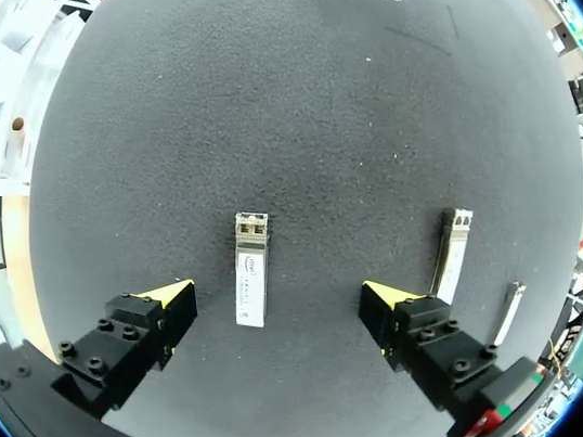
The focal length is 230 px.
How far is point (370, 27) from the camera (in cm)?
10.3
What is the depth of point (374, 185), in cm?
10.4
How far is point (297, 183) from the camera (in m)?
0.107
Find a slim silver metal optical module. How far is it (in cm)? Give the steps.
Pixel: (250, 223)
Edge pixels: (236, 270), (266, 270)
Size in pixels = 266 - 236 = 30 px
Physical size ≈ 1.4 cm
Depth = focal length * physical size / size in pixels = 230 * 1.4 / 30 = 10.7 cm
